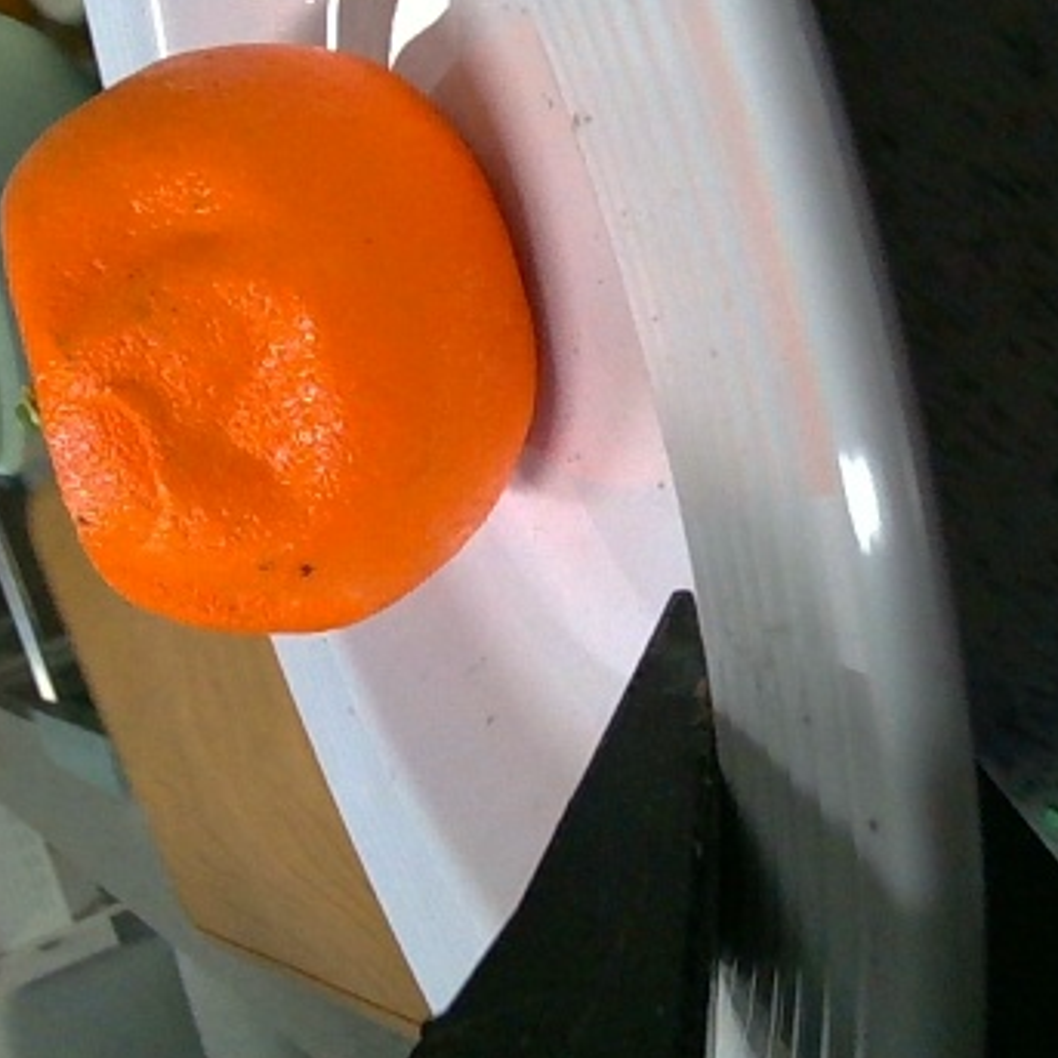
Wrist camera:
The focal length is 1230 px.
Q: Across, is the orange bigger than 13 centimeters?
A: No.
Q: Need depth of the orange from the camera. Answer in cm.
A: 13.4 centimeters.
